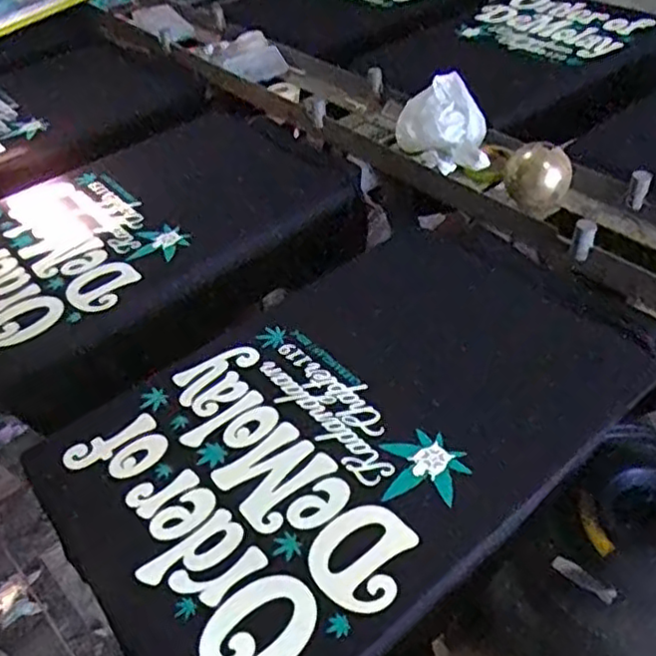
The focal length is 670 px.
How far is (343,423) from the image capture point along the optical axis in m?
0.748

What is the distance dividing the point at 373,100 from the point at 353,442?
905 mm

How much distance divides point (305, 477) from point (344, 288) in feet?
1.254

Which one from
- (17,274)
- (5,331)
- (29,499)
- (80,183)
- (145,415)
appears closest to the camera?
(145,415)

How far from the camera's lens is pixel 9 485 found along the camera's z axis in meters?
1.833

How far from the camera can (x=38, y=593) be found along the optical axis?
1593 mm

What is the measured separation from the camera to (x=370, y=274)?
1.056 metres

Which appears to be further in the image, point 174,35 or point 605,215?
point 174,35

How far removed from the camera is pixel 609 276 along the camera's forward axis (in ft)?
2.913

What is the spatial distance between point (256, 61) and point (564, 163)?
0.918 metres

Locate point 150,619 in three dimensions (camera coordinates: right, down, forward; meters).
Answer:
(-0.159, 0.260, 0.600)

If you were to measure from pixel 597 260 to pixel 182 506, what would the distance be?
0.613 m

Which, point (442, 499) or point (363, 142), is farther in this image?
point (363, 142)

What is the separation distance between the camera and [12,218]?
1153mm

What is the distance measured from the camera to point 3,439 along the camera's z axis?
1.957 meters

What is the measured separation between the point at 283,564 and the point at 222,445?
165 mm

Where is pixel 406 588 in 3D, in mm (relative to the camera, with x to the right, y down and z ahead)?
(69, 231, 595)

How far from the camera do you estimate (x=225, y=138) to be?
1.446 meters

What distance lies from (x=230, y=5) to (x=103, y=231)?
1.903m

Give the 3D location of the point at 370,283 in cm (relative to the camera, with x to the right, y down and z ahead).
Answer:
(6.5, -6.8, 103.2)

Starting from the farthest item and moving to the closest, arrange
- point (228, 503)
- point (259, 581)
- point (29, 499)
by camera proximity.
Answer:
point (29, 499), point (228, 503), point (259, 581)

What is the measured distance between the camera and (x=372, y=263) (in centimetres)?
109.8

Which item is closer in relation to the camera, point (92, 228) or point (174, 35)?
point (92, 228)
